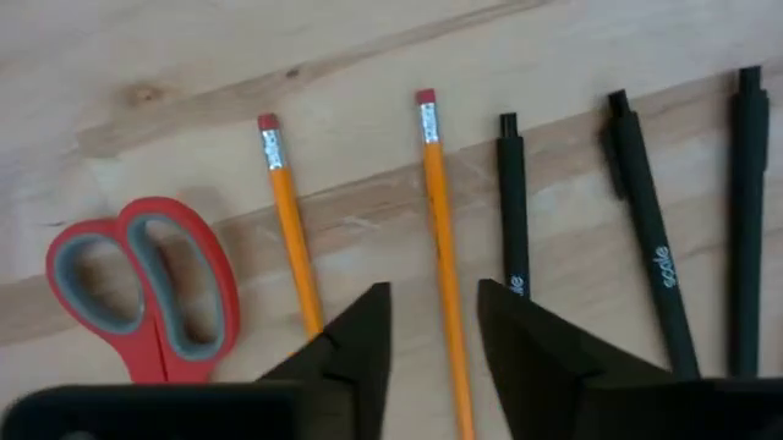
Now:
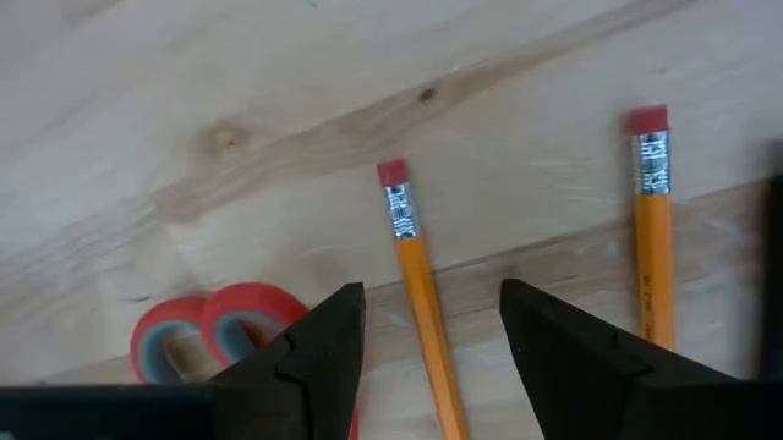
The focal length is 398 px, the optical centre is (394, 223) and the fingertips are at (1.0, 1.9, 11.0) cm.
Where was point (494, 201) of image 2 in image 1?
[337, 147]
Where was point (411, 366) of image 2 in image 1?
[281, 273]
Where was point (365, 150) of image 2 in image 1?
[249, 109]
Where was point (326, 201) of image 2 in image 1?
[219, 143]
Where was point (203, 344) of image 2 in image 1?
[112, 261]
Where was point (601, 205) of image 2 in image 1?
[405, 153]
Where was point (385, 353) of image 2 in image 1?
[262, 264]
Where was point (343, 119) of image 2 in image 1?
[234, 85]
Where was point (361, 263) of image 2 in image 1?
[244, 191]
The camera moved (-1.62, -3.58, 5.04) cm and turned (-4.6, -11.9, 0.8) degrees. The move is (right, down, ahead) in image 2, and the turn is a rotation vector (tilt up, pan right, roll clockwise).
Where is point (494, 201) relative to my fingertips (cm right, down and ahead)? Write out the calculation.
Same point in image 1: (337, 147)
Lens distortion: small
Corrected for the turn = (337, 147) rotated by (4.6, 11.9, -0.8) degrees = (419, 114)
Disparity in y = 114 − 201 = -87 px
Pixels from centre = 114 − 223 = -109 px
Depth = (focal length × move down − pixels from centre × move ahead) ÷ disparity = (398 × (-3.58) − (-109) × 5.04) ÷ (-87) = (-1424.84 − (-549.36)) ÷ (-87) = -875.48 ÷ (-87) = 10.1 cm
Right of the camera = (x − centre x) × depth ÷ focal length = (494 − 394) × 10.1 ÷ 398 = 2.5 cm
Down from the camera = (y − centre y) × depth ÷ focal length = (201 − 223) × 10.1 ÷ 398 = -0.6 cm
From the fingertips = (right, down, depth) − fingertips = (2.5, -0.6, 10.1) − (1.0, 1.9, 11.0) = (1.5, -2.5, -0.9) cm
Between the fingers? no
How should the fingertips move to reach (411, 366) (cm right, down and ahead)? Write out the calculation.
Same point in image 1: (281, 273)
Lens distortion: small
Corrected for the turn = (281, 273) rotated by (4.6, 11.9, -0.8) degrees = (367, 240)
Disparity in y = 240 − 366 = -126 px
Pixels from centre = 240 − 223 = 17 px
Depth = (focal length × move down − pixels from centre × move ahead) ÷ disparity = (398 × (-3.58) − 17 × 5.04) ÷ (-126) = (-1424.84 − 85.68) ÷ (-126) = -1510.52 ÷ (-126) = 12.0 cm
Right of the camera = (x − centre x) × depth ÷ focal length = (411 − 394) × 12.0 ÷ 398 = 0.5 cm
Down from the camera = (y − centre y) × depth ÷ focal length = (366 − 223) × 12.0 ÷ 398 = 4.3 cm
From the fingertips = (right, down, depth) − fingertips = (0.5, 4.3, 12.0) − (1.0, 1.9, 11.0) = (-0.5, 2.4, 1.0) cm
Between the fingers? no
